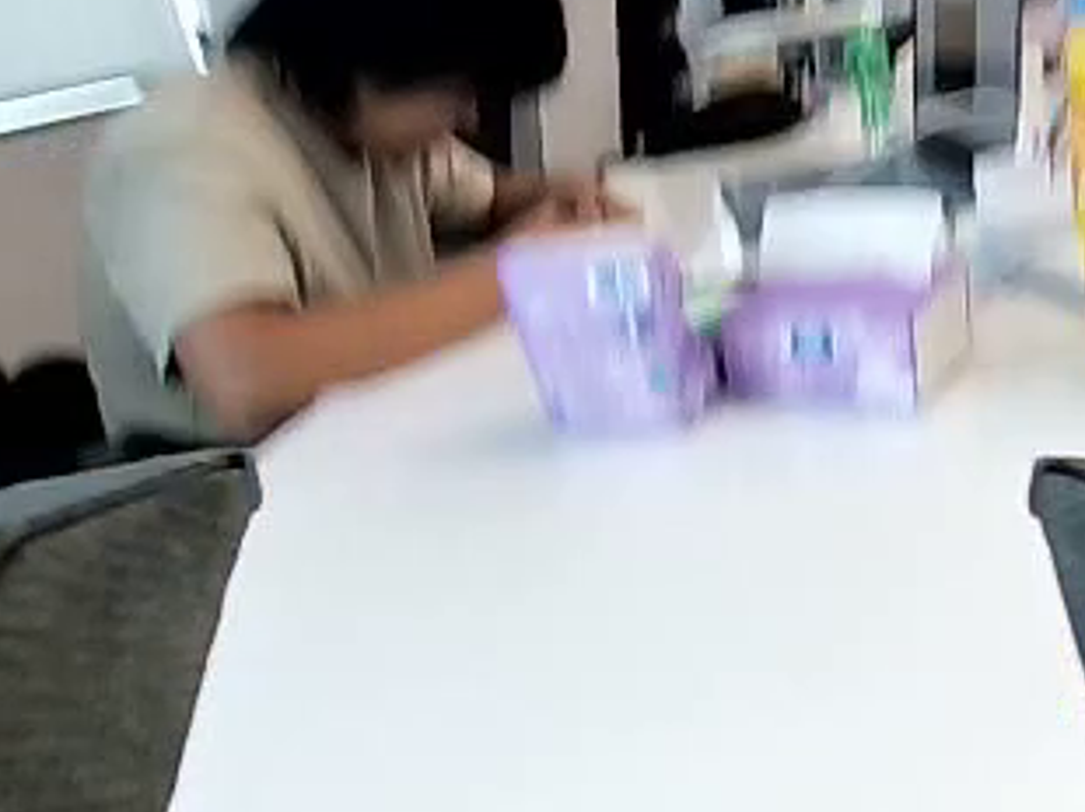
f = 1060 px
Side to side, the width of the purple tissue box @ x=596, y=302 is about 0.098 meters.
